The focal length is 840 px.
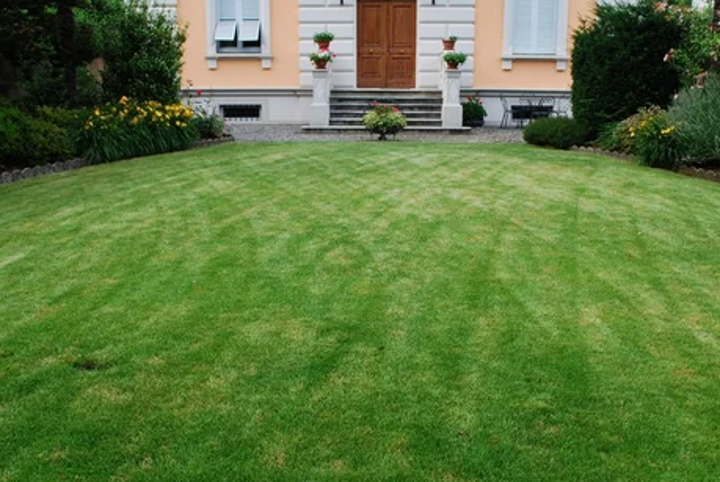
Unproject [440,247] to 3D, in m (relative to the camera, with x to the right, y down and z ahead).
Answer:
(0.63, 0.05, 6.54)

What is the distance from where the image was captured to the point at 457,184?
9544mm

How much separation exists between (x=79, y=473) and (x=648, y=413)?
95.9 inches

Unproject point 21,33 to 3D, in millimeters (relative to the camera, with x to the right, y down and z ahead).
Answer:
(-5364, -3280, 13372)

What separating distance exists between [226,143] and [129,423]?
1209 centimetres

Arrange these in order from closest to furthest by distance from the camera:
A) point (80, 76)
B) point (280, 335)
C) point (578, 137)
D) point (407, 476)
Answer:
point (407, 476) < point (280, 335) < point (578, 137) < point (80, 76)

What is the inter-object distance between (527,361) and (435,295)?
114 cm

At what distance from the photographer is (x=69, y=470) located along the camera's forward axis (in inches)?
129

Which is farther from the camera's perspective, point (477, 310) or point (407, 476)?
point (477, 310)

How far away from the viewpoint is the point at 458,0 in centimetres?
2051

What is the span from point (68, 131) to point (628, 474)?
443 inches

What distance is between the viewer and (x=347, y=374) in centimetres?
414

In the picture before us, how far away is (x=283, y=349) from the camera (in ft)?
14.6

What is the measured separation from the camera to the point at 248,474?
128 inches

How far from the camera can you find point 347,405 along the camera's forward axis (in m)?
3.81

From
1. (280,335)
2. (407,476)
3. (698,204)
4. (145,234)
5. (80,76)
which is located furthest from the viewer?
(80,76)

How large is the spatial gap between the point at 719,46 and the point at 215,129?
353 inches

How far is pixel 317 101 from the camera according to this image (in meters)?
19.4

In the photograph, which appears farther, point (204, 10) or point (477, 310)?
point (204, 10)

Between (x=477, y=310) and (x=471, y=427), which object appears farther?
(x=477, y=310)

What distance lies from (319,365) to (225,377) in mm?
477

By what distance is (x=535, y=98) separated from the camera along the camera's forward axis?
20769mm

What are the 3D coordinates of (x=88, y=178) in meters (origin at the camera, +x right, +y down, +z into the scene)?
(-3.41, -0.79, 10.59)
